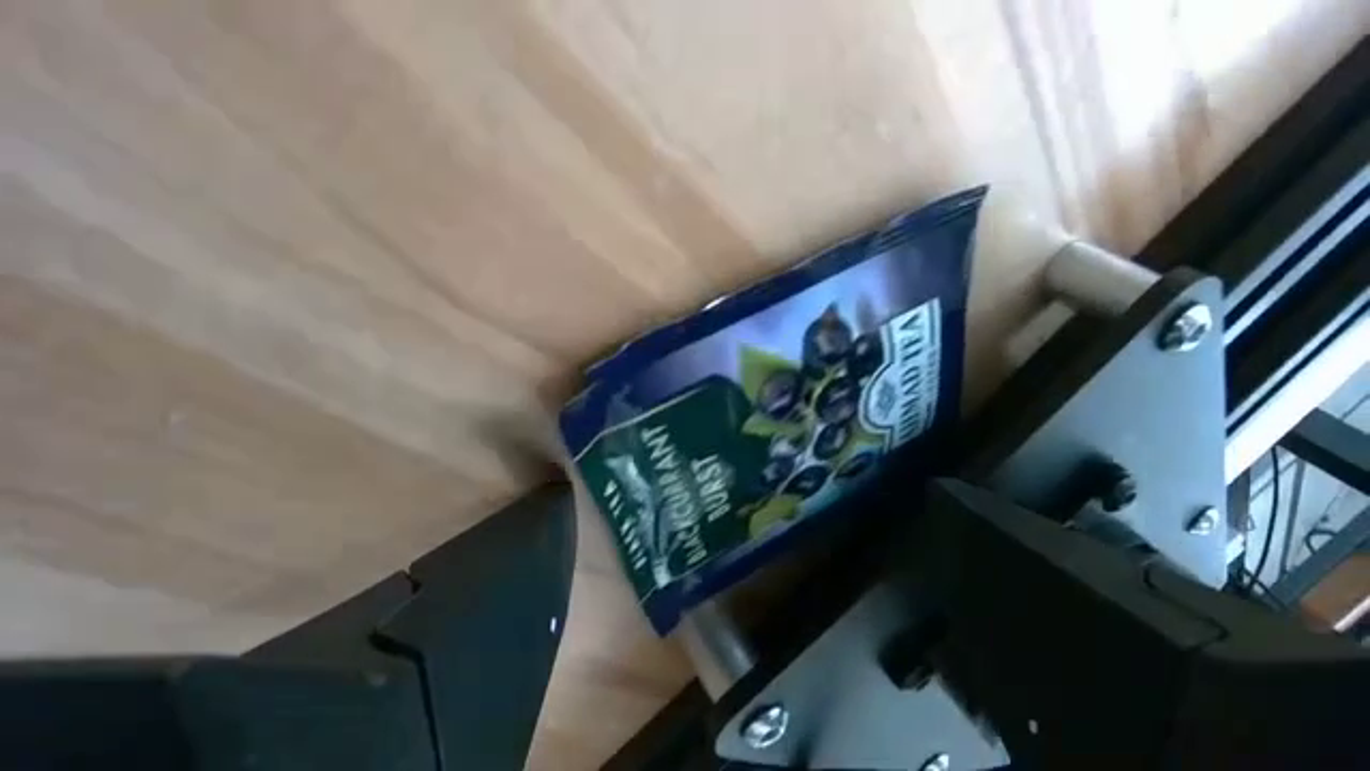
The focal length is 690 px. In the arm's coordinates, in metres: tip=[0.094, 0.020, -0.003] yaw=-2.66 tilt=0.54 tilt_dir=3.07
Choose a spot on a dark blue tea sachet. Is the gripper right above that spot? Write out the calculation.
Dark blue tea sachet: at (782, 463)
Spot straight below the gripper: (763, 507)
Error right in the image ≈ 0.002 m
Error up in the image ≈ 0.009 m
Image right, in the arm's axes = (cos(yaw), sin(yaw)) = (cos(-2.66), sin(-2.66)) = (-0.886, -0.463)
Image up, in the arm's axes = (-sin(yaw), cos(yaw)) = (0.463, -0.886)
Move = error right · image right + error up · image up = 0.002 · (-0.886, -0.463) + 0.009 · (0.463, -0.886) = (0.002, -0.009) m
Goal = tip + move = (0.094, 0.020) + (0.002, -0.009) = (0.096, 0.011) m
Length of the move = √(0.002² + (-0.009)²) = 0.009 m
Lined up (within 0.02 m)? 0.009 < 0.02, so yes
